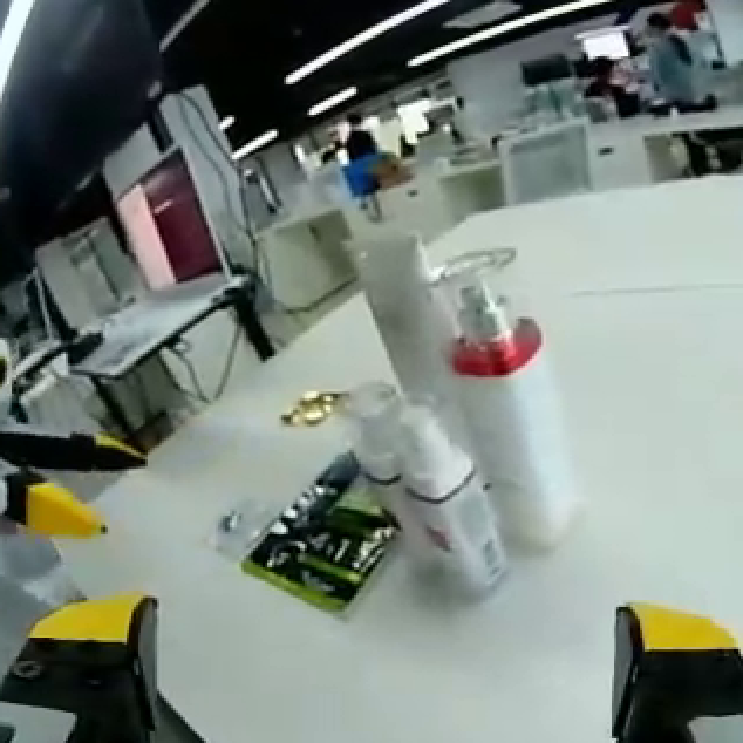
Is the width of the shorter bottle @ x=441, y=479 over 8 cm? Answer yes or no.
=> no
Which way should someone move the tall bottle @ x=509, y=404 so it appears centred left-to-right in the photo, with the camera unchanged?
=> left
